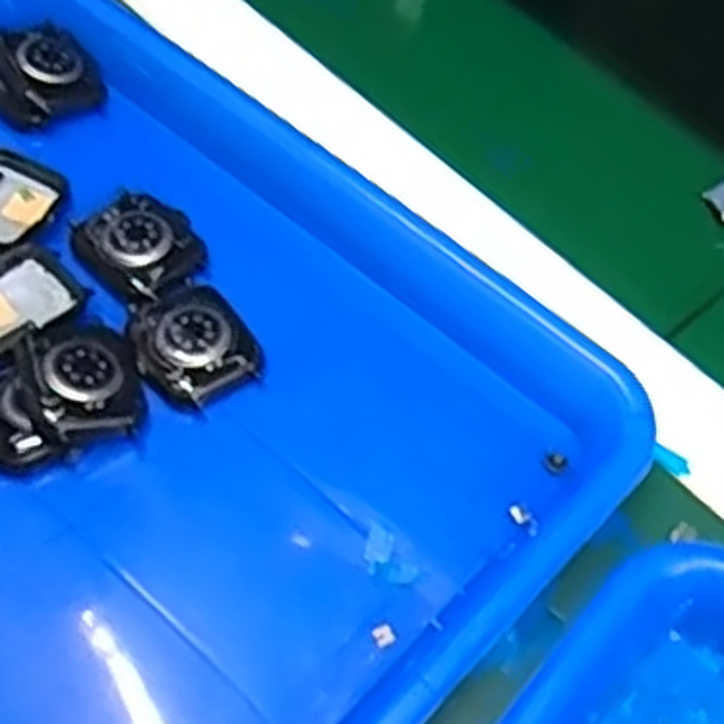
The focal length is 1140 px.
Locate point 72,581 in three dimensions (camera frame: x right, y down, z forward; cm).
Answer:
(-8.7, 6.6, 34.7)

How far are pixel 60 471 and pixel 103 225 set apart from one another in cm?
9.7

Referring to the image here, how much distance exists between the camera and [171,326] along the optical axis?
38.8 centimetres

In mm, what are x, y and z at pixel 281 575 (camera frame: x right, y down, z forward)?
(-25, 66, 354)

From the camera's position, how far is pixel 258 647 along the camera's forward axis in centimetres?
34.0

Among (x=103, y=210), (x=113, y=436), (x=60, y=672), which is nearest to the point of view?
(x=60, y=672)

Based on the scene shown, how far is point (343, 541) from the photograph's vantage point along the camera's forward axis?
1.184 ft

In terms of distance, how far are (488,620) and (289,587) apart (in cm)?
6.5

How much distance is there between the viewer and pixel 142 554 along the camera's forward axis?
13.93 inches

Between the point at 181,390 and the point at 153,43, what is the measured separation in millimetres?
190

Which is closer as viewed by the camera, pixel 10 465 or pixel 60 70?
pixel 10 465

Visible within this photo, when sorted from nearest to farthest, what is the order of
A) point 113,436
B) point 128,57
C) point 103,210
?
point 113,436, point 103,210, point 128,57

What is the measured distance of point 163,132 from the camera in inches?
17.96

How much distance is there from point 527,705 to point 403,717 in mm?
34

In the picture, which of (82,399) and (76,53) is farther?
(76,53)

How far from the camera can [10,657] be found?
0.33 m

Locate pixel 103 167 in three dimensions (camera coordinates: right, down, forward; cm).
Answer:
(-9.8, -7.4, 43.7)

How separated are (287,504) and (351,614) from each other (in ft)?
0.14

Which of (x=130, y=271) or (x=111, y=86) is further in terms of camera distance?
(x=111, y=86)

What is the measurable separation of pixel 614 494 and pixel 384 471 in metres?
0.08

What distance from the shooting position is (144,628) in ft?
1.11

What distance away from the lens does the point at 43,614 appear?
340mm

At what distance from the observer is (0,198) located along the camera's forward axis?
424 millimetres
